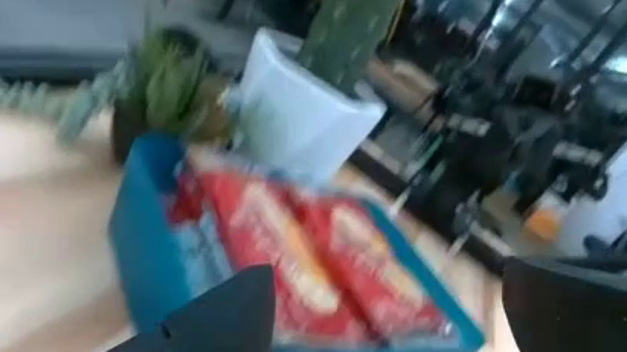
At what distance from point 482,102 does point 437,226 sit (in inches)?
9.06

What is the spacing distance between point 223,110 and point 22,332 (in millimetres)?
215

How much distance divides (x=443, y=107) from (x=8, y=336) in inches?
21.06

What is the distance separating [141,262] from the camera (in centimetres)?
29.9

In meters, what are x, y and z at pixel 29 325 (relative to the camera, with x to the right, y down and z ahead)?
(-0.144, 0.076, 0.254)

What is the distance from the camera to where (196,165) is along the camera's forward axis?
34.4cm

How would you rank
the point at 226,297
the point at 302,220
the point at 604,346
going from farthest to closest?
1. the point at 302,220
2. the point at 226,297
3. the point at 604,346

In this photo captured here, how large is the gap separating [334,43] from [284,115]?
84mm

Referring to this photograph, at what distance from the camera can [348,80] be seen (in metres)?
0.490

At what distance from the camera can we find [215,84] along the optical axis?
392 millimetres

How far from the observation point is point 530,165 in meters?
0.555

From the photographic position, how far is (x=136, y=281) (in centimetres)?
29.8

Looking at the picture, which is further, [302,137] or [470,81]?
[470,81]

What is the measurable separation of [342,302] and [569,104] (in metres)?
0.434

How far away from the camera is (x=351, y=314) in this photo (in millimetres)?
317

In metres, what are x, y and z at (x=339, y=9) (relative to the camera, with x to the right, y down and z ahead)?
(0.025, -0.152, 0.459)

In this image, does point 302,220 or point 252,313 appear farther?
point 302,220

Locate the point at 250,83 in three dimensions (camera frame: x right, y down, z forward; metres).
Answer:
(-0.057, -0.085, 0.464)

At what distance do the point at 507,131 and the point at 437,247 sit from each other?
0.752 ft

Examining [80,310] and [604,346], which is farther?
[80,310]

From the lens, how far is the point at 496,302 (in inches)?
27.38

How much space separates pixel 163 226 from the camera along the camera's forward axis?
284 millimetres

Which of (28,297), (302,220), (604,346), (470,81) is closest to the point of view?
(604,346)
